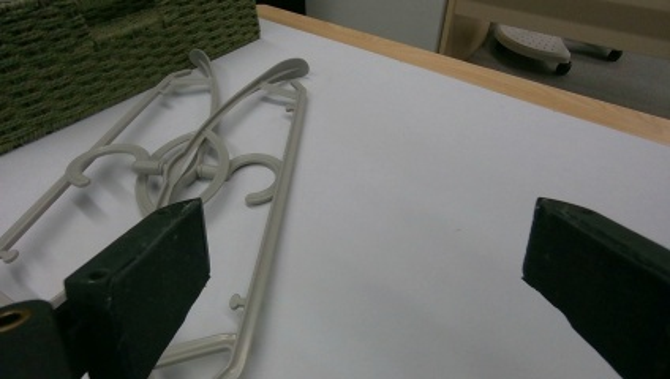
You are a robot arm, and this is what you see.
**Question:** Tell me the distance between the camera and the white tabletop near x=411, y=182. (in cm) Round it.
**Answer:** 31 centimetres.

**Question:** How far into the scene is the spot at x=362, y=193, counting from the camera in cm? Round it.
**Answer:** 30 centimetres.

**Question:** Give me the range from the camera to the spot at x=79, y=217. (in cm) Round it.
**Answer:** 29 centimetres.

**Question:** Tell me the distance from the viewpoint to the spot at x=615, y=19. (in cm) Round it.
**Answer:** 108 centimetres.

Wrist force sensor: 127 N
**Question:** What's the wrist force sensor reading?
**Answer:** 127 N

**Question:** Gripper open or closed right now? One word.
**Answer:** Open

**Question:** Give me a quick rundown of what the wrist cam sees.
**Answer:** Grey plastic hangers with hooks lie on the left side of a white tabletop with a wood-coloured edge, next to a green woven basket or box. The right side of the table is mostly clear. Two dark gripper fingers show at the bottom, and part of a wheeled base is visible on the floor in the background.

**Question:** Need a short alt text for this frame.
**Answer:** Grey plastic hangers on a white table beside a green woven container, seen from between gripper fingers.

